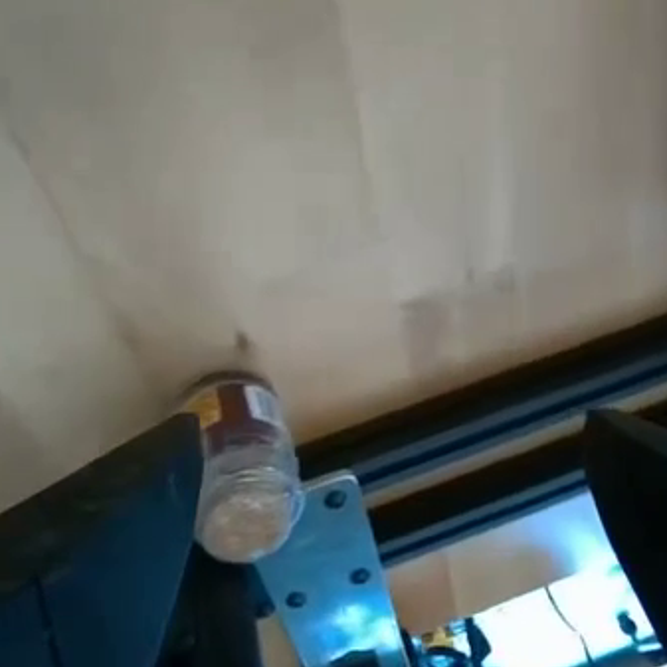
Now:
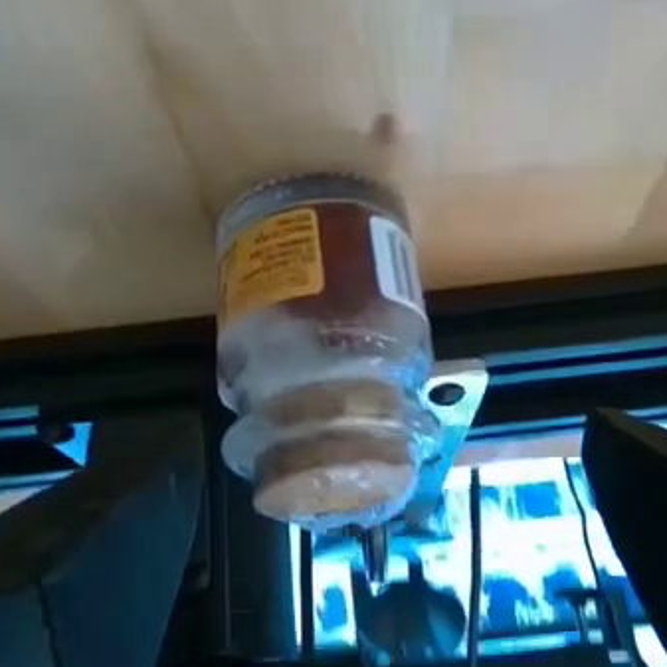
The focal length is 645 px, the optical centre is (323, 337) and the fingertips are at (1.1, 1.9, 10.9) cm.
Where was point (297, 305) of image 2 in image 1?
[210, 431]
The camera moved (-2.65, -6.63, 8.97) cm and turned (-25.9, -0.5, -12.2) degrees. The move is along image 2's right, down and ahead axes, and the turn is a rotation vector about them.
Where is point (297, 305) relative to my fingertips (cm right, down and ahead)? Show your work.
Match in image 1: (210, 431)
Lens distortion: small
Without the rotation = (210, 431) rotated by (25.9, 0.5, 12.2) degrees = (225, 107)
Shift in y = 107 - 305 = -198 px
Pixels from centre = 107 - 337 = -230 px
Depth = (focal length * move down - pixels from centre * move ahead) / shift = (645 * (-6.63) - (-230) * 8.97) / (-198) = (-4276.35 - (-2063.1)) / (-198) = -2213.25 / (-198) = 11.2 cm
Right of the camera = (x - centre x) * depth / focal length = (297 - 323) * 11.2 / 645 = -0.5 cm
Down from the camera = (y - centre y) * depth / focal length = (305 - 337) * 11.2 / 645 = -0.6 cm
From the fingertips = (right, down, depth) - fingertips = (-0.5, -0.6, 11.2) - (1.1, 1.9, 10.9) = (-1.6, -2.5, 0.3) cm
Would closing now pinch that exact spot? no
